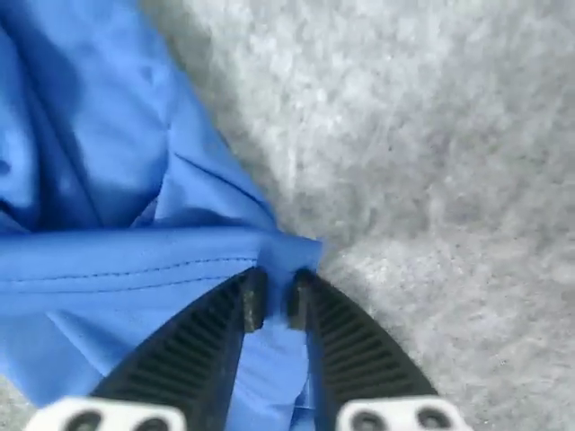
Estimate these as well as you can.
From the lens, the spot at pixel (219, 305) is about 4.4 in away.
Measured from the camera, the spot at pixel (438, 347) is 6.5 in away.
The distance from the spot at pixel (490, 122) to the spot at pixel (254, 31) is 2.8 in.
